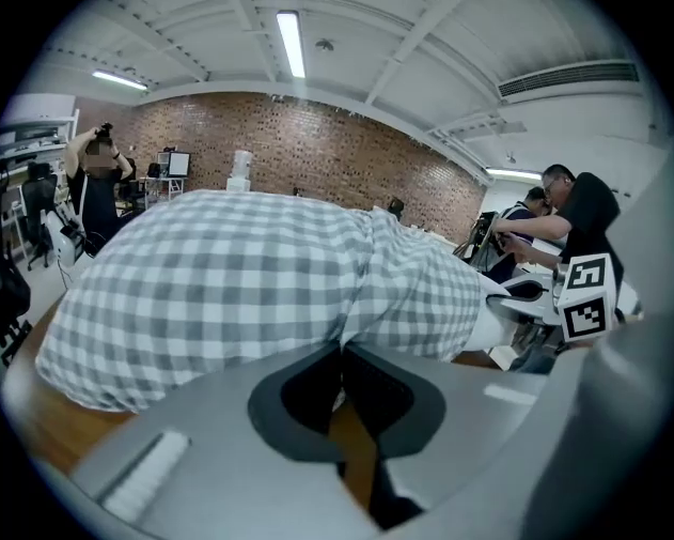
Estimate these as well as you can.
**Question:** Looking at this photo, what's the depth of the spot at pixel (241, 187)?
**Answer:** Roughly 7.1 feet.

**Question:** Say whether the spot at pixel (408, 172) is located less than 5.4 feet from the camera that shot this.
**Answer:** no

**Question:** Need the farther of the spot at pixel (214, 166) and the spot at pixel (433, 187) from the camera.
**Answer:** The spot at pixel (433, 187), I'd say.

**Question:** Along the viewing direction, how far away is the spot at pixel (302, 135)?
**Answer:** Approximately 7.4 feet.

